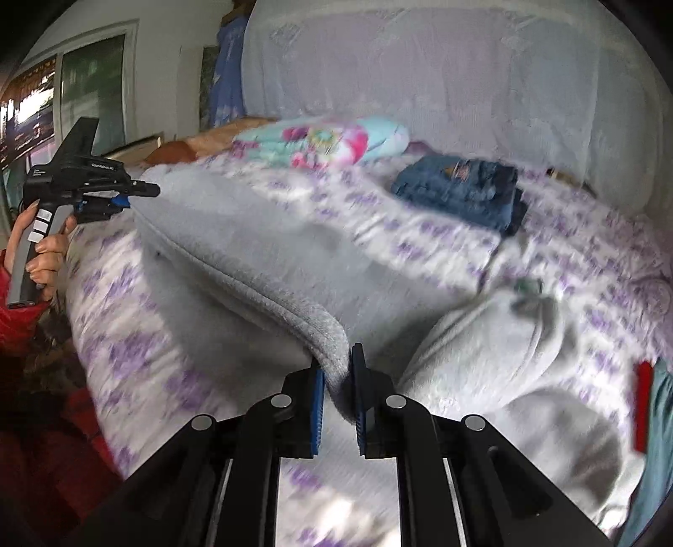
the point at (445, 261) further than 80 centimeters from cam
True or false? False
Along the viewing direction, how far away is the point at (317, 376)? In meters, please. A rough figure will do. 0.09 meters
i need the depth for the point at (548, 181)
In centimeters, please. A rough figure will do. 47 centimeters
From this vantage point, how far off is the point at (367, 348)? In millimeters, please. 185 millimeters
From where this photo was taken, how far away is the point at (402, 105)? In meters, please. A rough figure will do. 0.71 meters
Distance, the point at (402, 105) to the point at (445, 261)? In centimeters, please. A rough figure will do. 69 centimeters
